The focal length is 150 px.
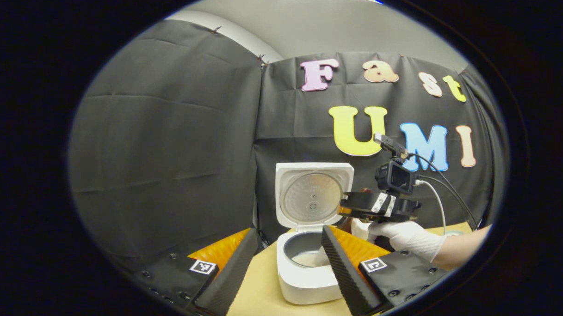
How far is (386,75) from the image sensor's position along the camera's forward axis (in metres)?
0.66

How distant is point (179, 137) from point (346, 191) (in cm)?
74.2

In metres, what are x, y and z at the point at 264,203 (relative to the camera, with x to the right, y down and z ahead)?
(-0.130, 0.381, 1.049)

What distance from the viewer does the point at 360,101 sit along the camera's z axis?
0.77 metres

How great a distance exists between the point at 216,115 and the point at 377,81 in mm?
1052

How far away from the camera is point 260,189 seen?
1048mm

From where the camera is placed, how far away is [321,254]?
41.0 cm

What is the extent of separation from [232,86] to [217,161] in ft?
1.83

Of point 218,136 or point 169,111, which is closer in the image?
point 169,111

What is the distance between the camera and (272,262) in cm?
35.7

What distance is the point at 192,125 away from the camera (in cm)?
61.7

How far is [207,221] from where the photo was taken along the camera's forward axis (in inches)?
26.25

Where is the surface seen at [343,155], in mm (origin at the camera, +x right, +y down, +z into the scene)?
(360, -15, 811)

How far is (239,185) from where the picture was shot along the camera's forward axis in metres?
0.90

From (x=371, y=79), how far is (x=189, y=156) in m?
1.21

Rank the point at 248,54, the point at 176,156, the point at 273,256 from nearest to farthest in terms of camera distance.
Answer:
the point at 273,256 < the point at 176,156 < the point at 248,54

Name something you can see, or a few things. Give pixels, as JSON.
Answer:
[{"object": "rice cooker", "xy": [306, 276]}, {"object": "desk", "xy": [259, 295]}]

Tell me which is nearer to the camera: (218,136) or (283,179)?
(283,179)
